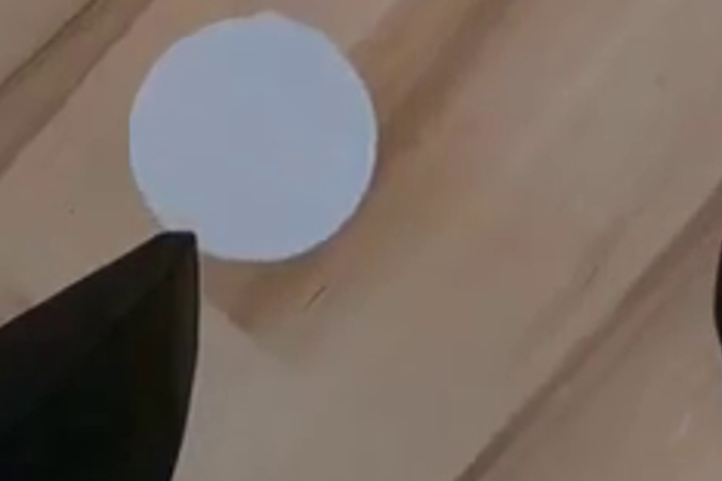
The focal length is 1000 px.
A grasp on the white-capped bottle at (254, 137) requires a jaw opening of about 2 in.
From the lens, the white-capped bottle at (254, 137) is about 7 in away.
